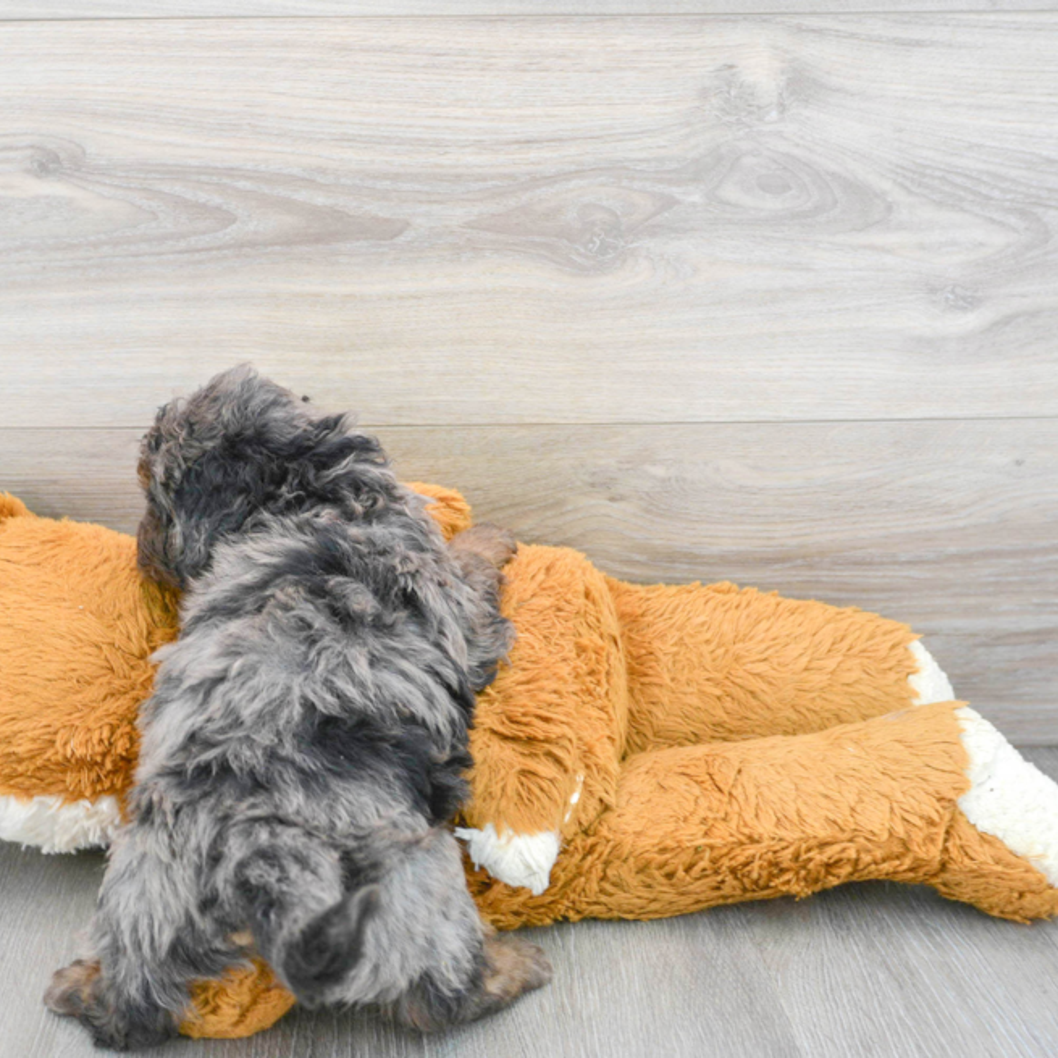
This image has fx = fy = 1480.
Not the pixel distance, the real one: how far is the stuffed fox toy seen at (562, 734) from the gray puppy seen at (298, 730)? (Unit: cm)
14.7 centimetres
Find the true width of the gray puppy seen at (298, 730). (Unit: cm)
14.5 centimetres
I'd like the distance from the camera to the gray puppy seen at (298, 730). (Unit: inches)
25.7 inches
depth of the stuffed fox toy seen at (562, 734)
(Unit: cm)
72.3 centimetres
